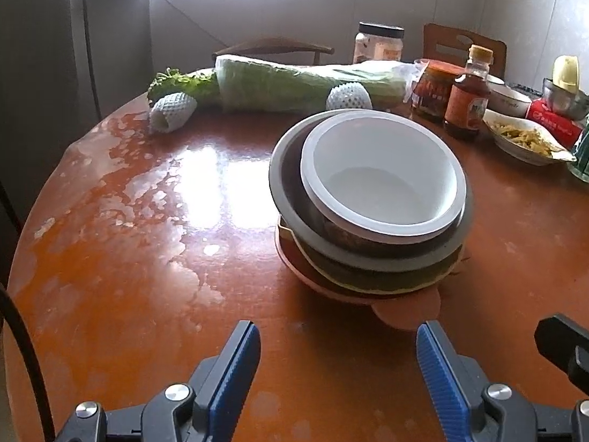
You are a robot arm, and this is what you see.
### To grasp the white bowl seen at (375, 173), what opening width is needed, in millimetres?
106 mm

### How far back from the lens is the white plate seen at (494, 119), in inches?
20.7 in

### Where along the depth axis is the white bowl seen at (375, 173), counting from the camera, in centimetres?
25.7 cm

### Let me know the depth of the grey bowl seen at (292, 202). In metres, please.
0.201 m

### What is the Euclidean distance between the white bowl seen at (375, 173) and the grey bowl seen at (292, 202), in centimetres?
8.6 cm

